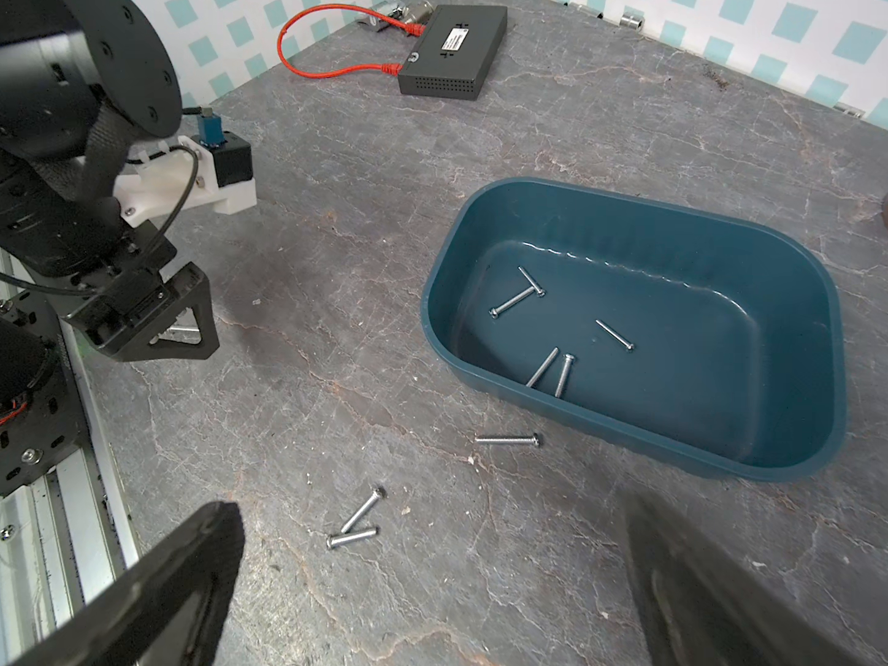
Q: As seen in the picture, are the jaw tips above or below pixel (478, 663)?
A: In the picture, the jaw tips are above pixel (478, 663).
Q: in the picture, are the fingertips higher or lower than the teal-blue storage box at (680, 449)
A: In the picture, the fingertips appear lower than the teal-blue storage box at (680, 449).
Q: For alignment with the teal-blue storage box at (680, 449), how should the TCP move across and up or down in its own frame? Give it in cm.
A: The gripper should go 13.2 cm to the right and 7.8 cm down.
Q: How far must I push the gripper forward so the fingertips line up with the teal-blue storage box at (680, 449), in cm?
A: Still 10.1 cm.
